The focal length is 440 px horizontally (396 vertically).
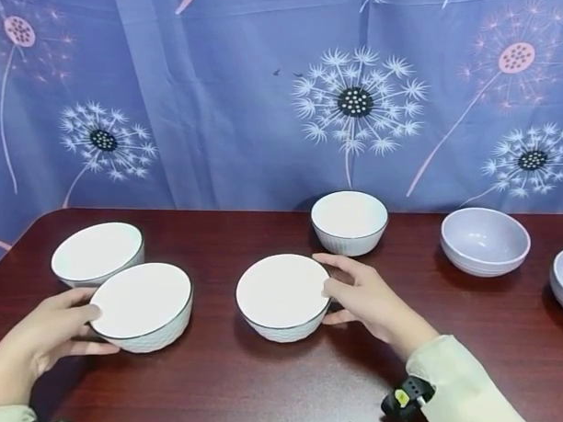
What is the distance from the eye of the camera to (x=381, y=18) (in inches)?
18.59

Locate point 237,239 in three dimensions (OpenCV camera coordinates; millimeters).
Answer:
(-68, 50, 719)

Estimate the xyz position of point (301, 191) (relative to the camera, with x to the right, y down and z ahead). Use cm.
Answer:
(3.2, -3.5, 69.4)

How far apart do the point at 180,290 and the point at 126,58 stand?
327 millimetres

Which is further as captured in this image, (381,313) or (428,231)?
(428,231)

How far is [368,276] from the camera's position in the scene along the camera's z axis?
49.7 centimetres

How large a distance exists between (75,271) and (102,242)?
0.051 m

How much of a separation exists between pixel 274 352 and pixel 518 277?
344mm

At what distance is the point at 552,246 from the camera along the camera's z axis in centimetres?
61.7

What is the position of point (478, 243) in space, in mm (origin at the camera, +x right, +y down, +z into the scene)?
(273, 51, 589)

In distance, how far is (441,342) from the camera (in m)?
0.406

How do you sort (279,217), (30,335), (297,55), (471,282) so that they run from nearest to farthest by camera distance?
(30,335) < (297,55) < (471,282) < (279,217)

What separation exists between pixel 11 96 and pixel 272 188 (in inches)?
15.11

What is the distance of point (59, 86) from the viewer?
610mm

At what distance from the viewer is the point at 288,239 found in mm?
700

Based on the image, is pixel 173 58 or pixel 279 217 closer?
pixel 173 58

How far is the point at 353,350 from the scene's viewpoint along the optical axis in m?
0.528

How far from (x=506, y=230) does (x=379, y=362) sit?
0.854ft

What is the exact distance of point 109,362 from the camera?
55.2 cm

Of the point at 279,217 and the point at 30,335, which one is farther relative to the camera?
the point at 279,217

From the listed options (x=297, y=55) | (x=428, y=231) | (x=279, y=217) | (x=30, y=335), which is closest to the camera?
(x=30, y=335)

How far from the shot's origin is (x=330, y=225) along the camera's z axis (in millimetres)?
620

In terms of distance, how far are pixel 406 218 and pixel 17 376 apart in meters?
0.533
